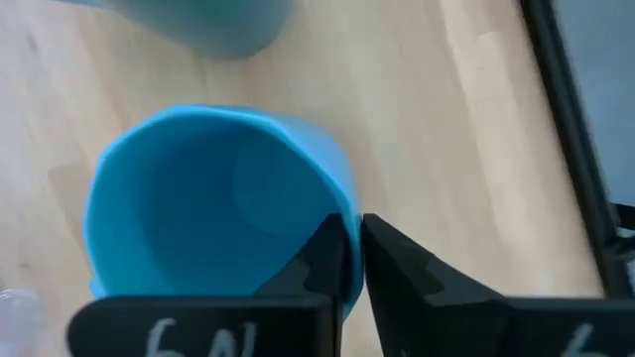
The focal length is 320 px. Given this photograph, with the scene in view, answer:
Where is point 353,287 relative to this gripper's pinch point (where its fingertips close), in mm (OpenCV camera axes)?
(0, 11, -21)

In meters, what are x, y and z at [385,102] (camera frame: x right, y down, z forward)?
(0.072, -0.078, 0.336)

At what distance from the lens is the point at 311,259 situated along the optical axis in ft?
0.246

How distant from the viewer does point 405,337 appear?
0.210 feet

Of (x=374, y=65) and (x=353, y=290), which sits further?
(x=374, y=65)

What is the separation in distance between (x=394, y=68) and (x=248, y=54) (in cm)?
15.1

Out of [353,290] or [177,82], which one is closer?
[353,290]

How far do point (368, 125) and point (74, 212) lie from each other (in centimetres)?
32.0

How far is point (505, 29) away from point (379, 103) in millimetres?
152

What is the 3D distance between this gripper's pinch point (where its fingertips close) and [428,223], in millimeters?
263

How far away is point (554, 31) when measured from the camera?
0.325m

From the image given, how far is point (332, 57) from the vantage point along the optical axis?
1.087 ft

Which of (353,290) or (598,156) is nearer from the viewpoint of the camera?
(353,290)

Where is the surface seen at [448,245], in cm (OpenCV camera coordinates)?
(14.4, 7.4, 34.8)

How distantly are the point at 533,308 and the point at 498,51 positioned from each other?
37.1cm

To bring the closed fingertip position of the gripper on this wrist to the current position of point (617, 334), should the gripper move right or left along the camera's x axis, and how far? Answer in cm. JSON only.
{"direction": "right", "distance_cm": 2.3}

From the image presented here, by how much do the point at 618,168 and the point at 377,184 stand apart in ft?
0.843

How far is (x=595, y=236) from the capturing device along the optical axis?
0.340m

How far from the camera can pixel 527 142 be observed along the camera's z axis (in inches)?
13.45

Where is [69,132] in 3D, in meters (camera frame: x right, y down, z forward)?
(-0.253, -0.046, 0.328)

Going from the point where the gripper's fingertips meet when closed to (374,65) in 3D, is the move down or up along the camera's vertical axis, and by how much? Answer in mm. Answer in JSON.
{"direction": "up", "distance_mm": 134}

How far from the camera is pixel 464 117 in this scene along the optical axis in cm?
33.8

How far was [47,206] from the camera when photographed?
1.090 ft

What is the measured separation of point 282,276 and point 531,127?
36.9cm

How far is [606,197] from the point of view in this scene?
13.21 inches
